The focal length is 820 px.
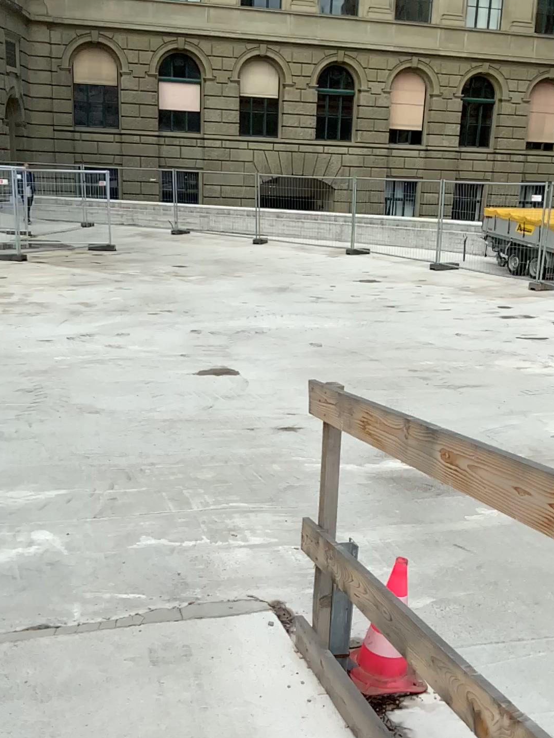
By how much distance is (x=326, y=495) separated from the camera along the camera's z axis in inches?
119

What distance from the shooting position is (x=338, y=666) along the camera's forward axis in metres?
3.00

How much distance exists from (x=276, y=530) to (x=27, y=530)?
1.30 m

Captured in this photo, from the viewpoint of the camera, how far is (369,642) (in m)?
3.11

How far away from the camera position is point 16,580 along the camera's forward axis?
3.73m

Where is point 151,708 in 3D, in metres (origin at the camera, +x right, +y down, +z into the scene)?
(-0.41, 1.13, 2.68)

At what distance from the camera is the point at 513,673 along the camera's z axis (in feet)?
10.3

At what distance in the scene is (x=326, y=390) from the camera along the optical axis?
2.83 meters

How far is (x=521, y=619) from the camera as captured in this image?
3.49m

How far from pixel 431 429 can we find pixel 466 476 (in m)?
0.22

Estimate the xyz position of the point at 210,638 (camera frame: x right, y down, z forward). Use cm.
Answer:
(-26, 106, 319)

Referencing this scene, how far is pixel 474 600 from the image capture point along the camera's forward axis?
12.0 feet

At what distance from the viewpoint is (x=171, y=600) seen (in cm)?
356

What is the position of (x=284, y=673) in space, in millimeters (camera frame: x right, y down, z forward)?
(26, 1102, 2916)

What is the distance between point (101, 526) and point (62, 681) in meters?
1.54
